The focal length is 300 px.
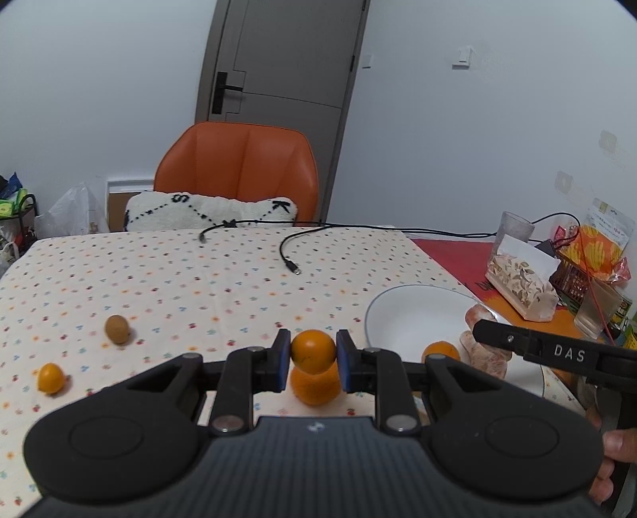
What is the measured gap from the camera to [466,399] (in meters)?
0.063

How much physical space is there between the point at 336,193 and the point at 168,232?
149.8 centimetres

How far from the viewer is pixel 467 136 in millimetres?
921

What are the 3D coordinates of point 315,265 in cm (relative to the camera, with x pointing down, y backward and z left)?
(-0.1, -42.8, 0.0)

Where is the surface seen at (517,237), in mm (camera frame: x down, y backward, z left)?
(-56, -479, -394)

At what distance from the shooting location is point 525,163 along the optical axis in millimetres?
722

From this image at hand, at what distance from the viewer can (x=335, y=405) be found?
225 millimetres

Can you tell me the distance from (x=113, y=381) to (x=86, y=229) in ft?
4.491

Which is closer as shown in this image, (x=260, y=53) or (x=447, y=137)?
(x=447, y=137)

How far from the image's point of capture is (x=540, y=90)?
600 mm

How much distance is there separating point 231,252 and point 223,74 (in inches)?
53.43

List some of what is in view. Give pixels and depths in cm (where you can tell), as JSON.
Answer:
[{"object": "tiny orange fruit", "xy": [51, 377]}, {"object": "black cable", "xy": [291, 267]}, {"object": "brown round fruit", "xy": [116, 329], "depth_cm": 22.0}, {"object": "peeled pink segment", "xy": [484, 355]}, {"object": "white plate", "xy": [414, 315], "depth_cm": 32.7}, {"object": "desk", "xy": [191, 279], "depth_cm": 34.2}]

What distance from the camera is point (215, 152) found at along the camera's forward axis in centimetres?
78.9

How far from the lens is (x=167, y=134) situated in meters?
1.327

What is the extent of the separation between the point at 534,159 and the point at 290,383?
936 mm

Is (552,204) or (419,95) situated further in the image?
(419,95)

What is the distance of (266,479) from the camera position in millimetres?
43

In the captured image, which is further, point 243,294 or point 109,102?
point 109,102
